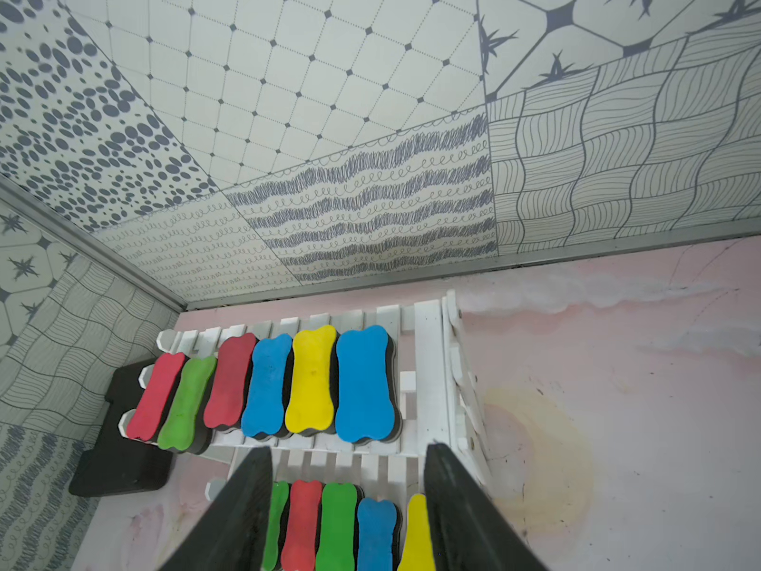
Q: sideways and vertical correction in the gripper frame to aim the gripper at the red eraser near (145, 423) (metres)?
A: Left by 0.169 m, down by 0.133 m.
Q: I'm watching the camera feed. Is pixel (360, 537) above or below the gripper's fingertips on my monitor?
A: Below.
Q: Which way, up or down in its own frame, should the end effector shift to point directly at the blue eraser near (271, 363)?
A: Down.
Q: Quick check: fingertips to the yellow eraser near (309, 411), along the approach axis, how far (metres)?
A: 0.092 m.
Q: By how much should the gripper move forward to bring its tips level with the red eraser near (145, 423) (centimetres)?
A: 12.6 cm.
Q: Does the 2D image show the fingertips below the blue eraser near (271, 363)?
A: Yes.
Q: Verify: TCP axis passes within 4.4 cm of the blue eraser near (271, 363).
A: No.
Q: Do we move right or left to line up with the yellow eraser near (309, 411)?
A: Left.
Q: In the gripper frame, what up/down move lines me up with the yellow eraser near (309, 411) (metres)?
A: Down by 0.081 m.
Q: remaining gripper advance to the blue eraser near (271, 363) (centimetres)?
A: 13.3 cm.
